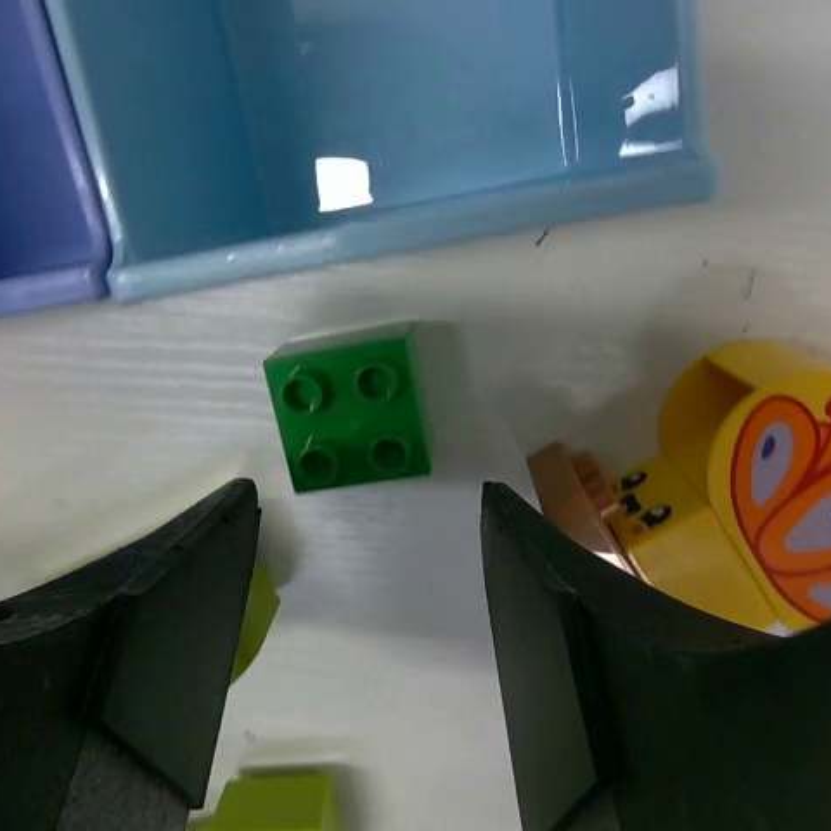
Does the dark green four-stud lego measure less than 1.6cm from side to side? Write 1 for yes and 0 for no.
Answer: 0
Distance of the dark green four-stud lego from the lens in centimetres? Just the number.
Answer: 14.6
